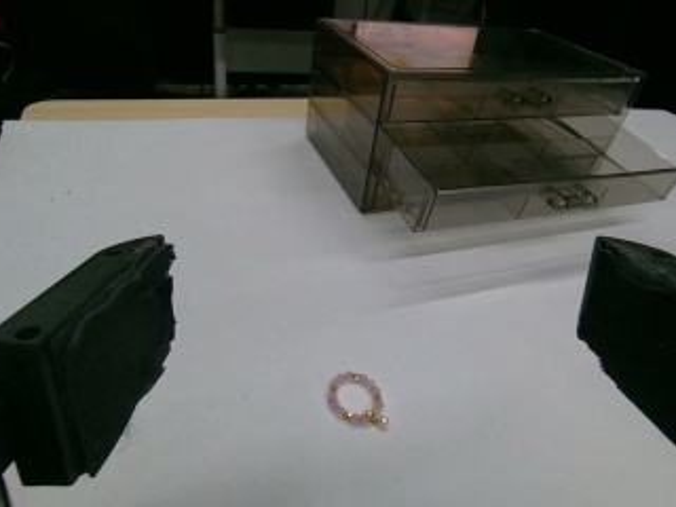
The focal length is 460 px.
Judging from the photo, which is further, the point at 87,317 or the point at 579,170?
the point at 579,170

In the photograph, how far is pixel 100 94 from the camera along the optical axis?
142.8 centimetres

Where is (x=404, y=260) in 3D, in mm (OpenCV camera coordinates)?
(45, 5, 307)

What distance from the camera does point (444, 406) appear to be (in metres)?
0.223

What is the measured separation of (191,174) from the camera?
357 mm

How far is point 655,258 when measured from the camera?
82 millimetres

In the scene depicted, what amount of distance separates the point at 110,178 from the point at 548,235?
332 millimetres

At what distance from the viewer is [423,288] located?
28.8 centimetres

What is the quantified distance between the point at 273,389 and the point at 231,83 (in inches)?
57.42

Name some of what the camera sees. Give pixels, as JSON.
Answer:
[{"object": "ring", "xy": [358, 400]}]

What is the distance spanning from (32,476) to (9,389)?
0.045 ft

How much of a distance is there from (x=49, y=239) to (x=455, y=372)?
25.0 centimetres

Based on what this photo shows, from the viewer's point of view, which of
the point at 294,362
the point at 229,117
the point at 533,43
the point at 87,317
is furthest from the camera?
the point at 229,117

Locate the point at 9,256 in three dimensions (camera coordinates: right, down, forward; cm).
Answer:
(-18.9, 0.2, 26.5)

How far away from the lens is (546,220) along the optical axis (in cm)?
36.6

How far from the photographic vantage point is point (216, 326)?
245 mm

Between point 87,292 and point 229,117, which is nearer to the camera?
point 87,292

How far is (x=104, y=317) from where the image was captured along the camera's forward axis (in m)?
0.071
